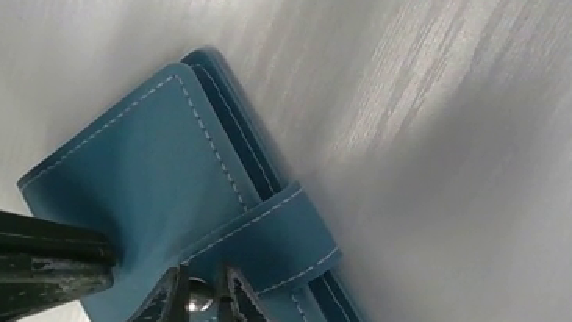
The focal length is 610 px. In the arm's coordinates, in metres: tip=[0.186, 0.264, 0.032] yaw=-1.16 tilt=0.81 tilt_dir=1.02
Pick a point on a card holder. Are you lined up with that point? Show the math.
Card holder: at (172, 175)
Where the gripper would land if lowered vertically: (211, 275)
Error right in the picture ≈ -0.014 m
Error up in the picture ≈ 0.023 m
Picture right, in the arm's axes = (cos(yaw), sin(yaw)) = (cos(-1.16), sin(-1.16)) = (0.399, -0.917)
Picture up, in the arm's axes = (-sin(yaw), cos(yaw)) = (0.917, 0.399)
Move = error right × picture right + error up × picture up = -0.014 × (0.399, -0.917) + 0.023 × (0.917, 0.399) = (0.016, 0.022) m
New position = tip + move = (0.186, 0.264) + (0.016, 0.022) = (0.202, 0.286) m
Distance to move = √(0.016² + 0.022²) = 0.027 m
Lined up (within 0.02 m)? 0.027 ≥ 0.02, so no
